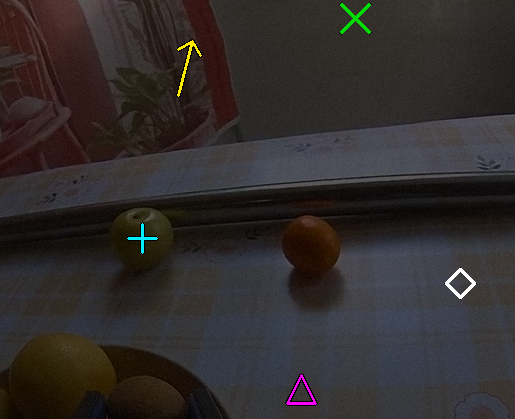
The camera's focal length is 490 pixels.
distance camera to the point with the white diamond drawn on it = 11.5 inches
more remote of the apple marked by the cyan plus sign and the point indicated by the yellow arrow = the point indicated by the yellow arrow
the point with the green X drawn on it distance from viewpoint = 51.9 inches
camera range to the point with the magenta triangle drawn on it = 9.7 inches
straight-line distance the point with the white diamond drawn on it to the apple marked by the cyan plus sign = 8.6 inches
